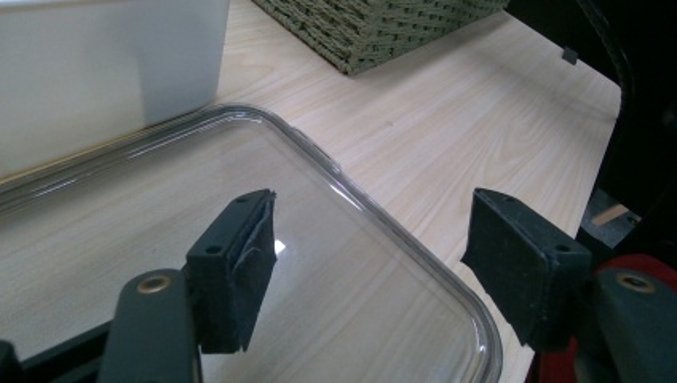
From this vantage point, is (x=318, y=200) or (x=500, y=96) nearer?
(x=318, y=200)

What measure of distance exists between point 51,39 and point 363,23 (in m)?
0.18

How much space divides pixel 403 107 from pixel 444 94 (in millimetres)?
57

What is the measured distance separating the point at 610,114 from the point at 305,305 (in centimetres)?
43.0

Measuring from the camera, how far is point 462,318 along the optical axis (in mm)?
171

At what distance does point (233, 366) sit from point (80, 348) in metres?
0.08

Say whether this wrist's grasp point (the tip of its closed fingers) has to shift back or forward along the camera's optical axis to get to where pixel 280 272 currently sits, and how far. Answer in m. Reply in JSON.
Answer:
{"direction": "forward", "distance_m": 0.045}

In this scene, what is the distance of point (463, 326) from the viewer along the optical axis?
0.17m

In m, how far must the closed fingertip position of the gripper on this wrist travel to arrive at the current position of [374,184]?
0.10

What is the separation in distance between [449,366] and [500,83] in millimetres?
295

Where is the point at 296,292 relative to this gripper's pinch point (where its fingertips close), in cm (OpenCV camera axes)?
(-2.9, 3.8, 4.1)

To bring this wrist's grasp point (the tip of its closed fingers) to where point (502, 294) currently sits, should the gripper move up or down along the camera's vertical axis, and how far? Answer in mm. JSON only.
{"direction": "down", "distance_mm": 18}

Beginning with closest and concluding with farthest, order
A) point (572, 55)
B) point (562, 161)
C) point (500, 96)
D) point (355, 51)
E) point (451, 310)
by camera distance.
point (451, 310) → point (355, 51) → point (562, 161) → point (500, 96) → point (572, 55)

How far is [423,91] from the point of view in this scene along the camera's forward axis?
0.968 ft

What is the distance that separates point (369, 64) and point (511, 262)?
0.24 metres

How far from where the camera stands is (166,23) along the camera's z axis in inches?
5.63

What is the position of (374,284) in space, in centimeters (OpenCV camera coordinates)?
(1.7, 4.6, 17.0)

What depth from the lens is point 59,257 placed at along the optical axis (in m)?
0.13

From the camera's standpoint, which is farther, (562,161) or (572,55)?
(572,55)

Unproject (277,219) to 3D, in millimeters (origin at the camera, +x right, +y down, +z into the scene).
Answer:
(-31, 14, 174)

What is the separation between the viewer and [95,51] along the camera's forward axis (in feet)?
0.43

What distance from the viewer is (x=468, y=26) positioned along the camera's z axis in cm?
41.8

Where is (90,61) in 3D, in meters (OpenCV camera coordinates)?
(-0.095, -0.050, 0.131)

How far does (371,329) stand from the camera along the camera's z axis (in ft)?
0.51

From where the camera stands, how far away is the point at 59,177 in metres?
0.15

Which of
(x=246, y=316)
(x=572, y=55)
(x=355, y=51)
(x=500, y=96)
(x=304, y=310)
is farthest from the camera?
(x=572, y=55)

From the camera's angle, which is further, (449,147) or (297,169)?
(449,147)
